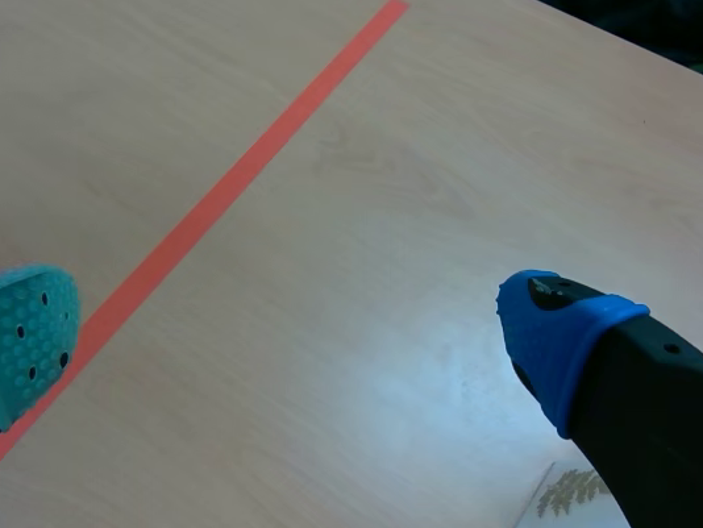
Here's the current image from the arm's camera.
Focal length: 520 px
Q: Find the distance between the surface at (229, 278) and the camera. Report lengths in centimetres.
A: Around 35.3 centimetres.
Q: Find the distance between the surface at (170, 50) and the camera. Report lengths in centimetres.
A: Around 44.8 centimetres.
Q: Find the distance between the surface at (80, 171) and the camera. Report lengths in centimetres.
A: Around 37.8 centimetres.
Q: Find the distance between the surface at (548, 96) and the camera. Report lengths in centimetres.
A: Around 48.2 centimetres.
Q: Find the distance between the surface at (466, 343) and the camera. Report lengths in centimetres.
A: Around 35.6 centimetres.
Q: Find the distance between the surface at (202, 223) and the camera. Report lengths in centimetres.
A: Around 37.1 centimetres.
